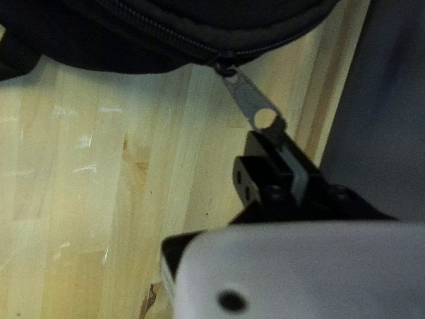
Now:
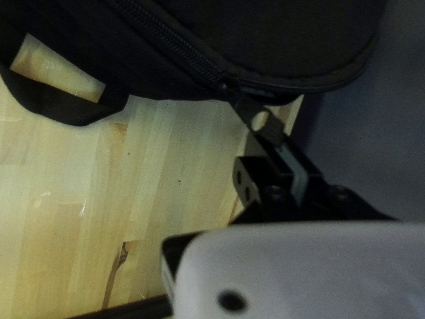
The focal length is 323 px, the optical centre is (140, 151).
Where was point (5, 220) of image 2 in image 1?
[23, 277]
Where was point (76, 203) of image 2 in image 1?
[98, 251]
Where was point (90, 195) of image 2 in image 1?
[112, 240]
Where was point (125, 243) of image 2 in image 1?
[152, 285]
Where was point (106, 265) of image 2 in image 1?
[133, 310]
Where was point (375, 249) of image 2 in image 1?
on the gripper
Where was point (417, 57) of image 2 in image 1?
out of view
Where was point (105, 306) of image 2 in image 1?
out of view
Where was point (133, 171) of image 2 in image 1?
[157, 210]
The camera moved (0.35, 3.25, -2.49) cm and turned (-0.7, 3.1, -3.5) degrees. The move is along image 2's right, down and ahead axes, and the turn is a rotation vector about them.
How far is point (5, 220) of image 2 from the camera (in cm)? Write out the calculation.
In image 1: (23, 277)
Lens distortion: small
Without the rotation = (23, 277) rotated by (0.7, -3.1, 3.5) degrees = (-4, 267)
Parallax in y = 267 - 220 = 47 px
Pixels from centre = 267 - 151 = 116 px
Depth = (focal length * move down - pixels from centre * move ahead) / parallax = (323 * 3.25 - 116 * (-2.49)) / 47 = (1049.75 - (-288.84)) / 47 = 1338.59 / 47 = 28.5 cm
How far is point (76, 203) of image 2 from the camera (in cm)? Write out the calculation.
In image 1: (98, 251)
Lens distortion: small
Without the rotation = (98, 251) rotated by (0.7, -3.1, 3.5) degrees = (74, 244)
Parallax in y = 244 - 203 = 41 px
Pixels from centre = 244 - 151 = 93 px
Depth = (focal length * move down - pixels from centre * move ahead) / parallax = (323 * 3.25 - 93 * (-2.49)) / 41 = (1049.75 - (-231.57)) / 41 = 1281.32 / 41 = 31.3 cm
